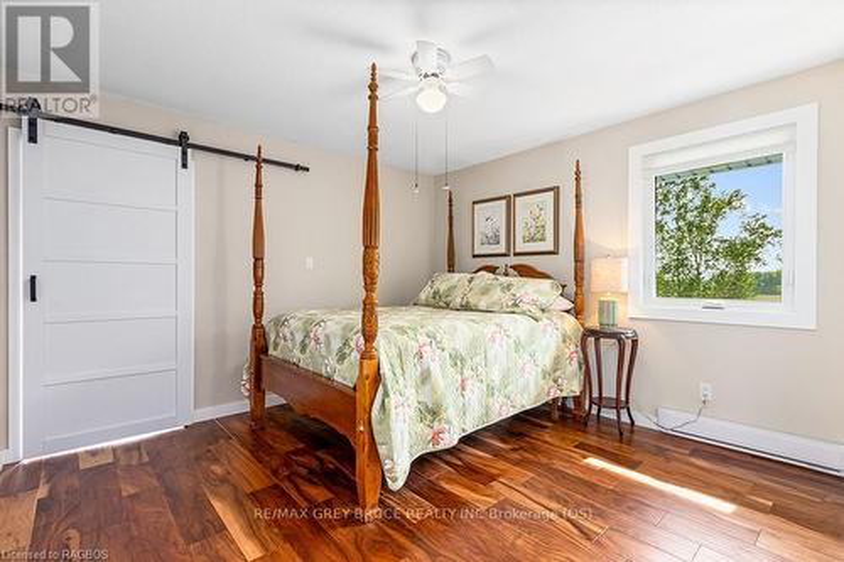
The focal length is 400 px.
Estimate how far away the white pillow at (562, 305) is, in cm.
321.7
